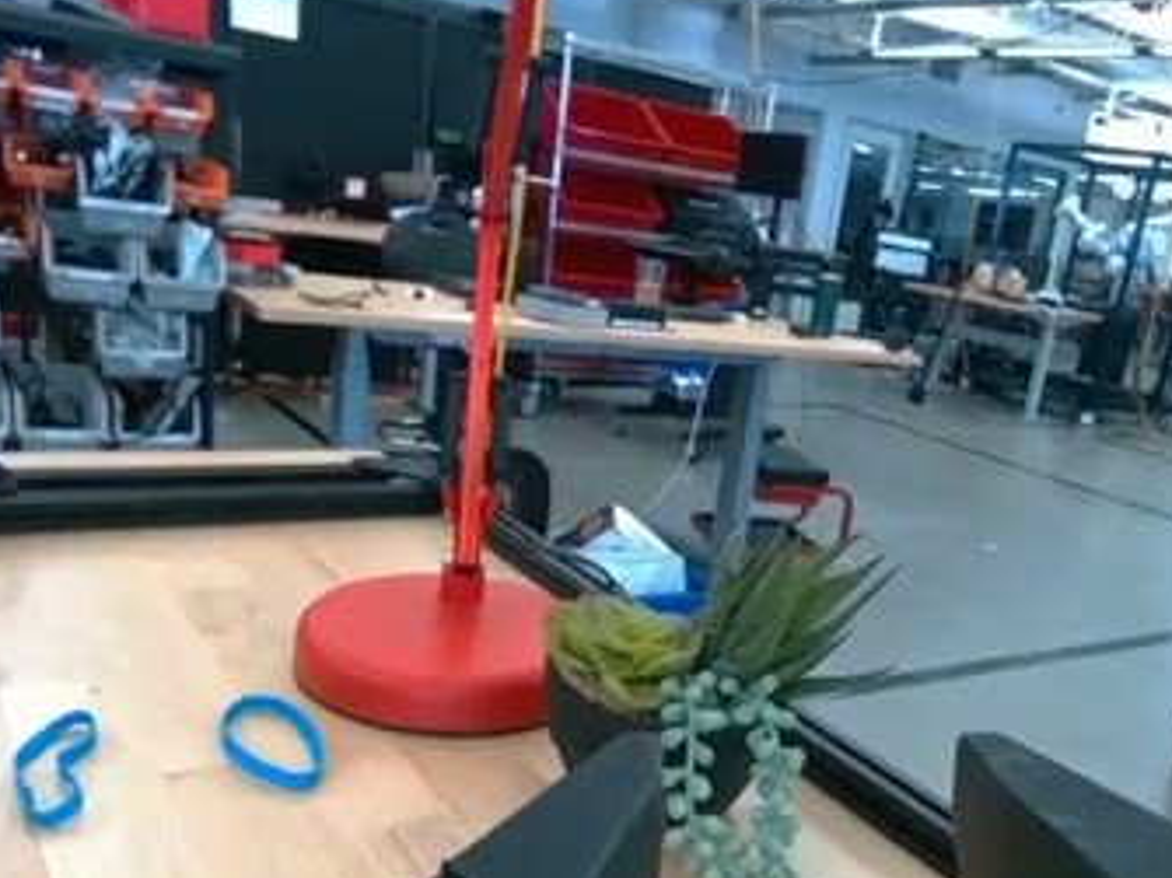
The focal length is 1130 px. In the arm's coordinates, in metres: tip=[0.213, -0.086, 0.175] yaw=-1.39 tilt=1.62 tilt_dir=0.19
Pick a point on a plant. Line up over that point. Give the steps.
Plant: at (624, 645)
Spot straight below the gripper: below the picture
Gap right in the picture: about -0.023 m
Gap up in the picture: about 0.316 m
Picture right, in the arm's axes = (cos(yaw), sin(yaw)) = (cos(-1.39), sin(-1.39)) = (0.180, -0.984)
Picture up, in the arm's axes = (-sin(yaw), cos(yaw)) = (0.984, 0.180)
Move = gap right * picture right + gap up * picture up = -0.023 * (0.180, -0.984) + 0.316 * (0.984, 0.180) = (0.307, 0.080) m
Goal = tip + move = (0.213, -0.086) + (0.307, 0.080) = (0.520, -0.006) m
Length of the move = sqrt(0.307^2 + 0.080^2) = 0.317 m
Lined up to begin with (within 0.02 m)? 0.317 >= 0.02, so no
